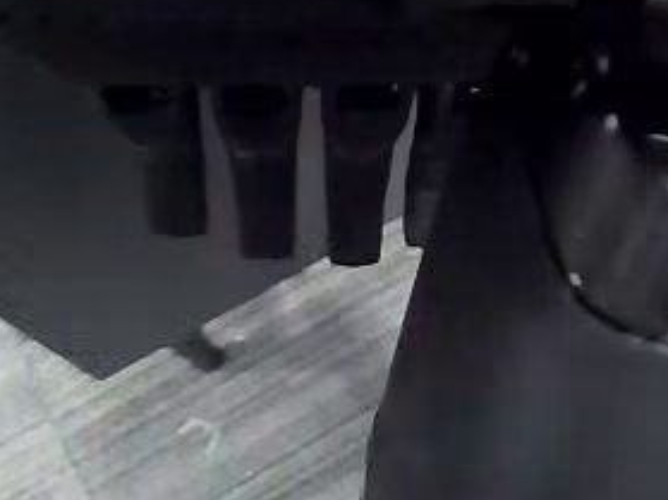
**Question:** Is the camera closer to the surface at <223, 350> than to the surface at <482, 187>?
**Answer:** No

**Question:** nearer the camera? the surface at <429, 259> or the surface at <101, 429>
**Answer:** surface at <429, 259>

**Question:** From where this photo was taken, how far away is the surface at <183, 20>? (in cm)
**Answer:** 5.9

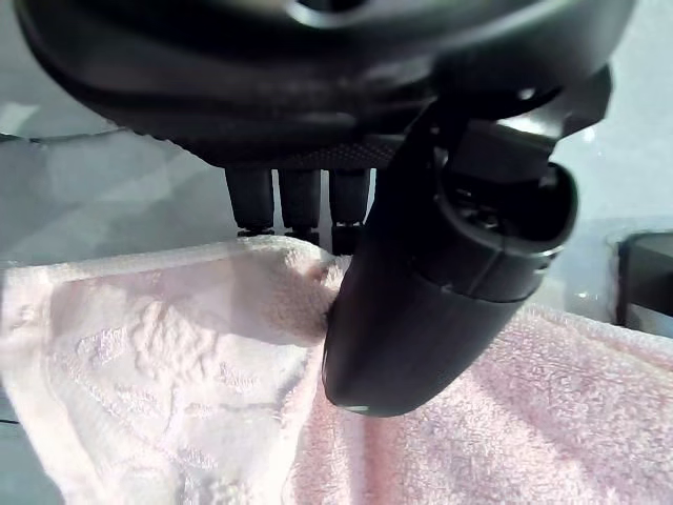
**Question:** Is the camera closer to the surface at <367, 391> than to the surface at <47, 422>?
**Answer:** Yes

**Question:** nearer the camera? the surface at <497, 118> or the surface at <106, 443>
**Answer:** surface at <497, 118>

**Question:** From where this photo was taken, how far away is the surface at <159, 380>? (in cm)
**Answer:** 12.1

